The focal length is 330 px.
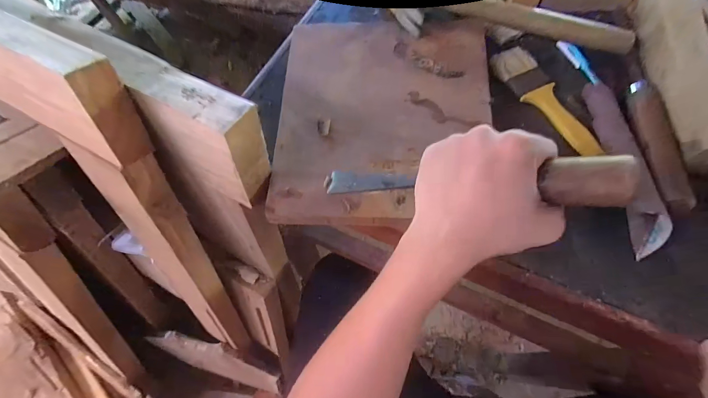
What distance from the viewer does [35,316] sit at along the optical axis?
2.897 ft

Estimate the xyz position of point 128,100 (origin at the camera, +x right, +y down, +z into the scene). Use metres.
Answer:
(-0.185, -0.081, 0.270)

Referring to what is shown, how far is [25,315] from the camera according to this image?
0.912 metres

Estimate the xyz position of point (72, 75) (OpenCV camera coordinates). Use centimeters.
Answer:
(-19.6, -8.6, 22.9)

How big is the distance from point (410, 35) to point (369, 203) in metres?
0.225

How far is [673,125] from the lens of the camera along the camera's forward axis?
324mm

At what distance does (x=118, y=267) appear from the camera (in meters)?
0.604

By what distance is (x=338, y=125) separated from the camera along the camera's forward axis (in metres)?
0.340

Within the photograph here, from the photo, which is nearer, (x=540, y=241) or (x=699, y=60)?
(x=540, y=241)

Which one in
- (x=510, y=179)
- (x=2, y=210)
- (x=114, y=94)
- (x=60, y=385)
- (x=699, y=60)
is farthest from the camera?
(x=60, y=385)

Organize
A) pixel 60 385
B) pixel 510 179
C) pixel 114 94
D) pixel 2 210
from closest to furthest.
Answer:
pixel 510 179 < pixel 114 94 < pixel 2 210 < pixel 60 385

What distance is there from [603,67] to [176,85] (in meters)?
0.453

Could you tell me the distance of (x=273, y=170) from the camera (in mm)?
320

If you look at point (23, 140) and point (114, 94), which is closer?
point (114, 94)

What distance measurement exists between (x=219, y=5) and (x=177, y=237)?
93.6cm

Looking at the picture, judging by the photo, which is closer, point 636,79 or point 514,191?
point 514,191

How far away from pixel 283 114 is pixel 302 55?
0.085 m

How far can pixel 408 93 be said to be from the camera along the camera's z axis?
14.11 inches

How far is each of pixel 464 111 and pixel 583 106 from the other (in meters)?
0.136

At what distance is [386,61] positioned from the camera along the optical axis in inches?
14.83

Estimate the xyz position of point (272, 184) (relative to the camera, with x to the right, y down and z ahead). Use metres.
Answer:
(-0.079, -0.014, 0.315)

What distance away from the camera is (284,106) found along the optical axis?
35.3 centimetres

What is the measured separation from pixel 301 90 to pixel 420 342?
0.801 metres
